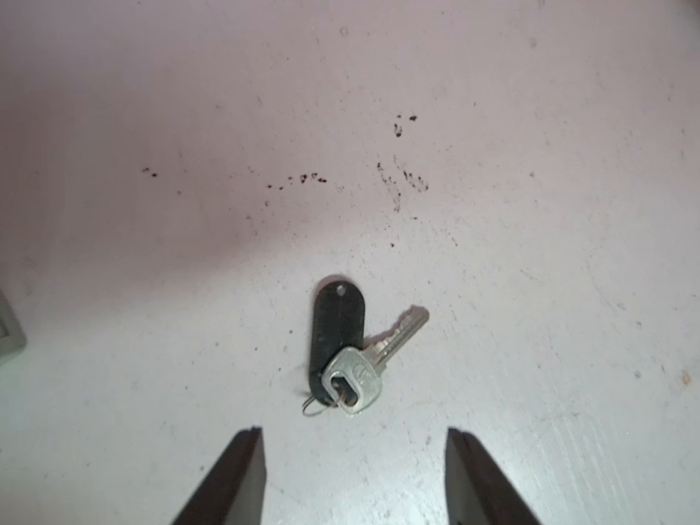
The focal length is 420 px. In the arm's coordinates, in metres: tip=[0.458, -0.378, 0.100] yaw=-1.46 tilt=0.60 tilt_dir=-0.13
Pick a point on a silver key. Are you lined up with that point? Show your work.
Silver key: at (355, 367)
Spot straight below the gripper: (320, 372)
Error right in the image ≈ 0.015 m
Error up in the image ≈ 0.001 m
Image right, in the arm's axes = (cos(yaw), sin(yaw)) = (cos(-1.46), sin(-1.46)) = (0.111, -0.994)
Image up, in the arm's axes = (-sin(yaw), cos(yaw)) = (0.994, 0.111)
Move = error right * image right + error up * image up = 0.015 * (0.111, -0.994) + 0.001 * (0.994, 0.111) = (0.003, -0.015) m
Target = tip + move = (0.458, -0.378) + (0.003, -0.015) = (0.461, -0.393) m
Distance to move = sqrt(0.003^2 + (-0.015)^2) = 0.015 m
Lined up (within 0.02 m)? 0.015 < 0.02, so yes
